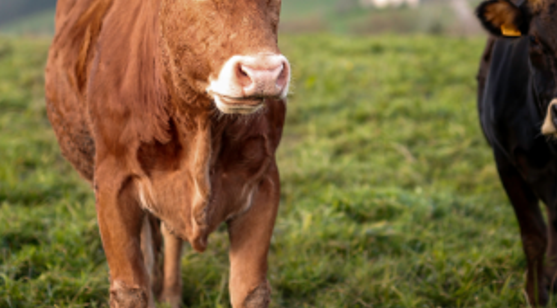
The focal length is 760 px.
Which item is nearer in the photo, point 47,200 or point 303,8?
point 47,200

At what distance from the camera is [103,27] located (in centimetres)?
412

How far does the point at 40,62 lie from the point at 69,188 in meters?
6.13

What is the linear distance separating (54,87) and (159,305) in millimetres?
1512

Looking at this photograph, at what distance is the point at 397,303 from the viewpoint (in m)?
4.72

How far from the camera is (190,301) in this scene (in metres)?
4.93

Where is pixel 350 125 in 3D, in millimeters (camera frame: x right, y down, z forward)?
(881, -359, 9263)

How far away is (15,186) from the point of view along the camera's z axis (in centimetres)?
678

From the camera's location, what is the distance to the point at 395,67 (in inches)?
462

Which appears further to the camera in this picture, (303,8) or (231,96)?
(303,8)

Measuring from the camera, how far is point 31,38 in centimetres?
1517

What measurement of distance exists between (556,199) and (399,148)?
3.75 metres

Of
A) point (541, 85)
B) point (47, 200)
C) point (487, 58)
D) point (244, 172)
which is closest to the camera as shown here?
point (244, 172)

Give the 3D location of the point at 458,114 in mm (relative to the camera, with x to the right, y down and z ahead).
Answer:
(2244, -500, 9429)

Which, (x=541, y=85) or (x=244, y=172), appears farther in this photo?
(x=541, y=85)

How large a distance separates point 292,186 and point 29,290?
298 centimetres

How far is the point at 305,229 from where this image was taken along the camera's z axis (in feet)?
19.0

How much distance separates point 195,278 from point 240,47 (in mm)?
2537

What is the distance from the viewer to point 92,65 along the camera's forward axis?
4.01 m

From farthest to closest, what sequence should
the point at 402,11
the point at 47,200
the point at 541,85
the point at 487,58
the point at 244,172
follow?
the point at 402,11 > the point at 47,200 > the point at 487,58 > the point at 541,85 > the point at 244,172

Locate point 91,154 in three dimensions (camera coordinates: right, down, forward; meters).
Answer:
(-1.10, 0.00, 4.48)

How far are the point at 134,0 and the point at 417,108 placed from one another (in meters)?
6.27

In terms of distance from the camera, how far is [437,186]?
723cm
